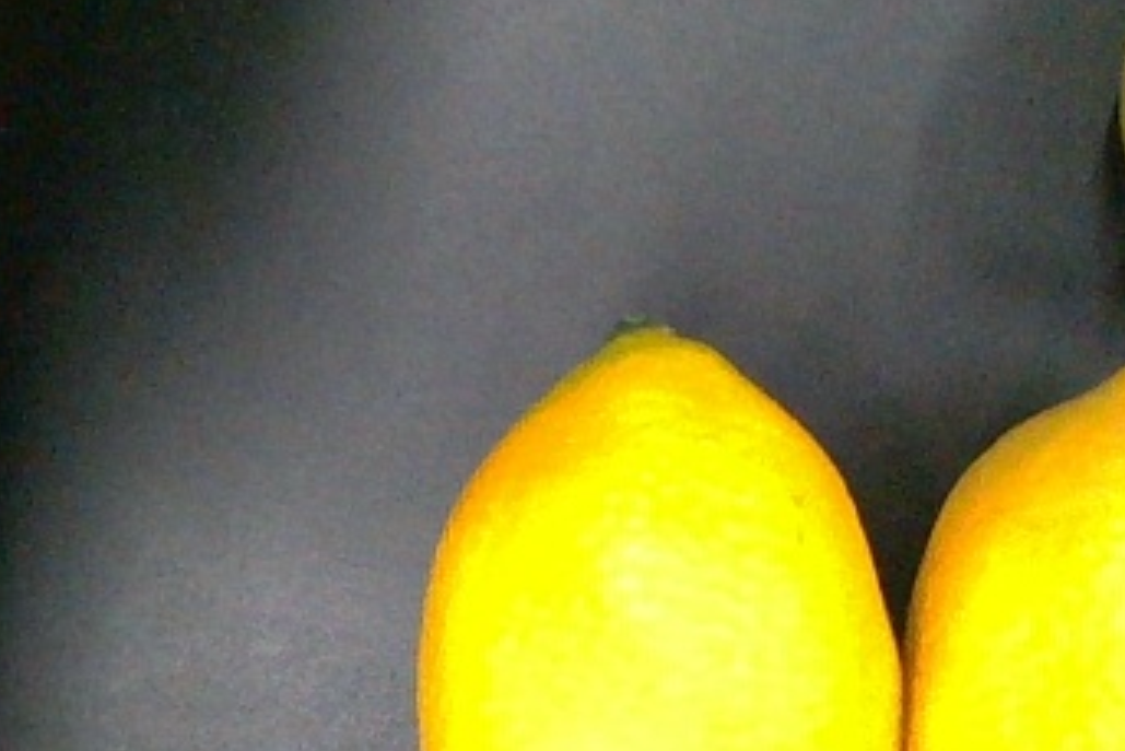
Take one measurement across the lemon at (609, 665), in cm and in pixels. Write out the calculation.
Physical size ≈ 5.8 cm
Edges: (418, 665), (897, 665)
Size in pixels = 897 − 418 = 479 px
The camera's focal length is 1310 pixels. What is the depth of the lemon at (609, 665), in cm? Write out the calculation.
Distance = focal length × physical size ÷ size in pixels = 1310 × 5.8 ÷ 479 = 15.9 cm
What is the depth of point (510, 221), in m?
0.201
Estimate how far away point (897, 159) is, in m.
0.187
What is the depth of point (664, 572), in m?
0.148
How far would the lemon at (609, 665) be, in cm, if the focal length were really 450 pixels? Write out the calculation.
Distance = focal length × physical size ÷ size in pixels = 450 × 5.8 ÷ 479 = 5.4 cm
